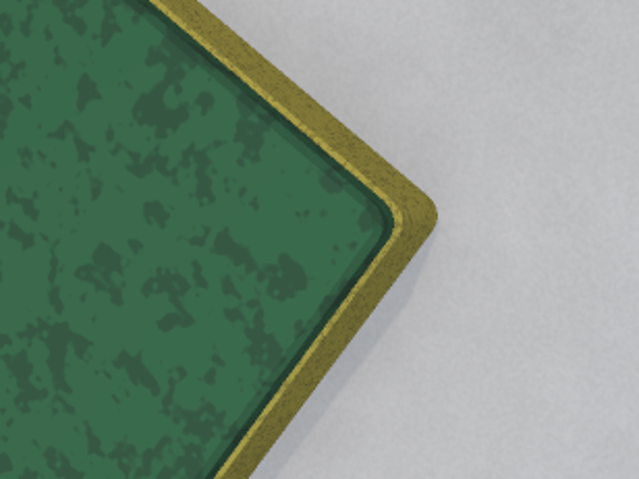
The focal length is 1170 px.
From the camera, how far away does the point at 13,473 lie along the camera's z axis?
7.31 inches

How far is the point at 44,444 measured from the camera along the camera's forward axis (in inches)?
7.20

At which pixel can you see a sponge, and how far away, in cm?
[32, 171], 18.0 cm

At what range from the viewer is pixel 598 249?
16.7 centimetres

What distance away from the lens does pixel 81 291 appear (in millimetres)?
178

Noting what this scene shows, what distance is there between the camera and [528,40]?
0.17m
